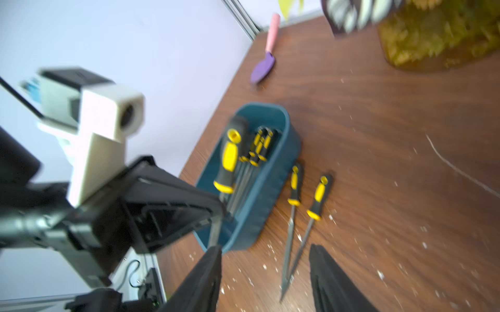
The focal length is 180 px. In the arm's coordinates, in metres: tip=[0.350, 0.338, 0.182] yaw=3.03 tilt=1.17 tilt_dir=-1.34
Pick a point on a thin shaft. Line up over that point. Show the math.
Thin shaft: at (311, 221)
Spot straight below the gripper: (351, 270)
Offset right in the image ≈ -0.036 m
Offset up in the image ≈ 0.056 m
Image right, in the arm's axes = (cos(yaw), sin(yaw)) = (cos(3.03), sin(3.03)) = (-0.994, 0.111)
Image up, in the arm's axes = (-sin(yaw), cos(yaw)) = (-0.111, -0.994)
Move = offset right · image right + offset up · image up = -0.036 · (-0.994, 0.111) + 0.056 · (-0.111, -0.994) = (0.030, -0.060) m
Goal = tip + move = (0.350, 0.338) + (0.030, -0.060) = (0.380, 0.278) m
Distance to move = √(0.030² + (-0.060)²) = 0.067 m
Lined up to begin with (within 0.02 m)? 0.067 ≥ 0.02, so no
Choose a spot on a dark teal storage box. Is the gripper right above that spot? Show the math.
Dark teal storage box: at (240, 231)
Spot straight below the gripper: (351, 270)
Offset right in the image ≈ -0.118 m
Offset up in the image ≈ 0.045 m
Image right, in the arm's axes = (cos(yaw), sin(yaw)) = (cos(3.03), sin(3.03)) = (-0.994, 0.111)
Image up, in the arm's axes = (-sin(yaw), cos(yaw)) = (-0.111, -0.994)
Move = offset right · image right + offset up · image up = -0.118 · (-0.994, 0.111) + 0.045 · (-0.111, -0.994) = (0.112, -0.058) m
Goal = tip + move = (0.350, 0.338) + (0.112, -0.058) = (0.462, 0.280) m
Distance to move = √(0.112² + (-0.058)²) = 0.126 m
Lined up (within 0.02 m)? 0.126 ≥ 0.02, so no
